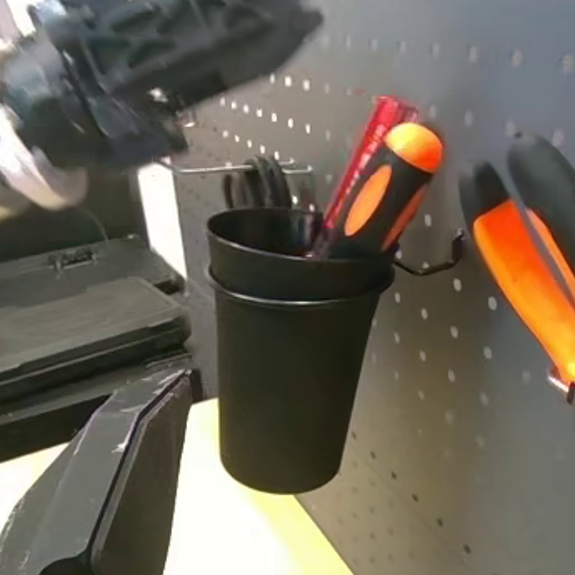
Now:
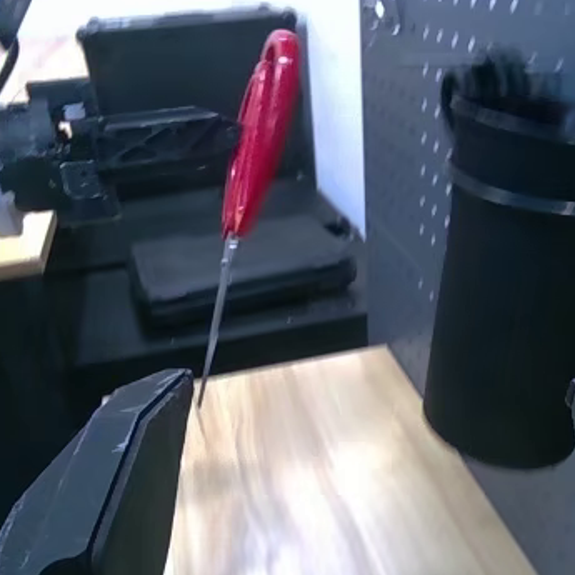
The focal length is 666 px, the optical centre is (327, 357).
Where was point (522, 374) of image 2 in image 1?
[281, 419]
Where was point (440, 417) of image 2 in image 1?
[233, 461]
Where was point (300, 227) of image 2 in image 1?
[132, 289]
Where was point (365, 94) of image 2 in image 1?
[173, 174]
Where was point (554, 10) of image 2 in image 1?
[300, 127]
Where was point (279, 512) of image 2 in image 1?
hidden
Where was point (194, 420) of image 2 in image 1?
hidden
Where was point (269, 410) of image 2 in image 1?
hidden
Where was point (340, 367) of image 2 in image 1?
hidden
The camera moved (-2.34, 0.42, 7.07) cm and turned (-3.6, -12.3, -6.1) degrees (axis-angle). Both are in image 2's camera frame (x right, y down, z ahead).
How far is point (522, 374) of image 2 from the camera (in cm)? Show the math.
Same point in image 1: (281, 419)
Lens distortion: small
With the camera's turn undone = (281, 419) rotated by (3.6, 12.3, 6.1) degrees = (420, 380)
Parallax in x = 420 − 522 = -102 px
Pixels from centre = 420 − 327 = 93 px
Depth = (focal length × move right − pixels from centre × move ahead) ÷ parallax = (666 × (-2.34) − 93 × 7.07) ÷ (-102) = (-1558.44 − 657.51) ÷ (-102) = -2215.95 ÷ (-102) = 21.7 cm
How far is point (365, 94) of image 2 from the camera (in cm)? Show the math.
Same point in image 1: (173, 174)
Lens distortion: small
With the camera's turn undone = (173, 174) rotated by (3.6, 12.3, 6.1) degrees = (339, 125)
Parallax in y = 125 − 94 = 31 px
Pixels from centre = 125 − 357 = -232 px
Depth = (focal length × move down − pixels from centre × move ahead) ÷ parallax = (666 × 0.42 − (-232) × 7.07) ÷ 31 = (279.72 − (-1640.24)) ÷ 31 = 1919.96 ÷ 31 = 61.9 cm
